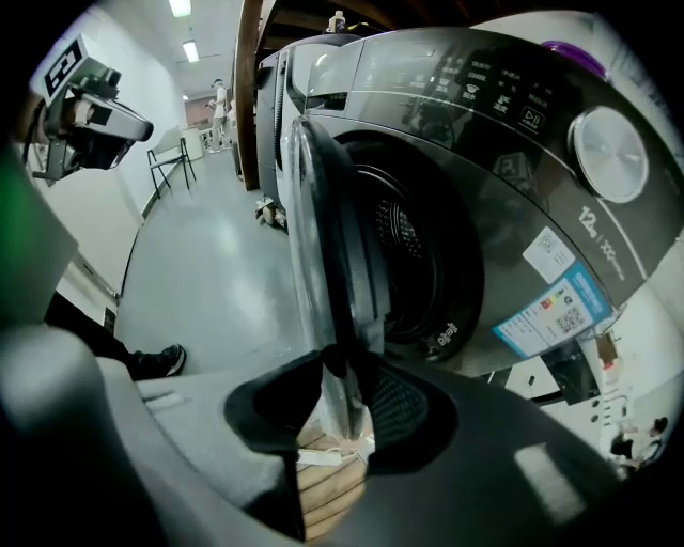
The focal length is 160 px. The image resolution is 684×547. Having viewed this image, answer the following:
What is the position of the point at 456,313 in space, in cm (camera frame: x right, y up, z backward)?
(14.4, -5.1, -18.1)

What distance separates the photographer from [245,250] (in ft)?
3.063

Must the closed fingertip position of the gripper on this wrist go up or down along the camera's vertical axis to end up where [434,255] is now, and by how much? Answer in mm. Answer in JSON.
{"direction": "up", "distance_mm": 76}

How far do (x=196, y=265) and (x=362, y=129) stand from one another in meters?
1.153

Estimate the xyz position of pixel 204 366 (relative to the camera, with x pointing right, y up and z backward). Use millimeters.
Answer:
(-607, -402, -511)

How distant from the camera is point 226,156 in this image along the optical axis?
2.236 metres

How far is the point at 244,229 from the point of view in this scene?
1.050m

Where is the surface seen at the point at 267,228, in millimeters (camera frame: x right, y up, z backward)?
(-559, 335, -1084)

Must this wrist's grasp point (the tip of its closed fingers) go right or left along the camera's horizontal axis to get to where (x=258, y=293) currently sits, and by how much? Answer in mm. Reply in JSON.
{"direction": "left", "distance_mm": 442}

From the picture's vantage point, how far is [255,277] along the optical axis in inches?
32.70

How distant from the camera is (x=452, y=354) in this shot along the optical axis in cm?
20.2

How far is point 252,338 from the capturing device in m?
0.638

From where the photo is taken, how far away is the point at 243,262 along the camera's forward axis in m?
0.877

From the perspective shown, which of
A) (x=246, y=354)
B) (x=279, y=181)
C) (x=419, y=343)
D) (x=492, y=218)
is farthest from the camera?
(x=279, y=181)

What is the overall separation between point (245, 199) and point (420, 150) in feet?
5.440

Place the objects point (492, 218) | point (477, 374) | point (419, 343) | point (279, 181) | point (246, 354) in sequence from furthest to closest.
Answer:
point (279, 181)
point (246, 354)
point (419, 343)
point (477, 374)
point (492, 218)

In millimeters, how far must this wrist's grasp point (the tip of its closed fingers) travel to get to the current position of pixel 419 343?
227

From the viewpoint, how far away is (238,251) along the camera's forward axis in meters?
0.922

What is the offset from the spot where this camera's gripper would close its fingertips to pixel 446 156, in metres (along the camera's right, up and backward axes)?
(0.101, 0.162, -0.009)

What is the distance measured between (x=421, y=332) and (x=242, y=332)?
2.409 ft

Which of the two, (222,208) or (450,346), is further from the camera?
(222,208)

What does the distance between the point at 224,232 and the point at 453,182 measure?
52.75 inches

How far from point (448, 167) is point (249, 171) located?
70.54 inches

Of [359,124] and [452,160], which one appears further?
[359,124]

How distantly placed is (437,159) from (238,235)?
48.21 inches

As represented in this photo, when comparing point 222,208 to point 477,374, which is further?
point 222,208

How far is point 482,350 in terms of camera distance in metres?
0.154
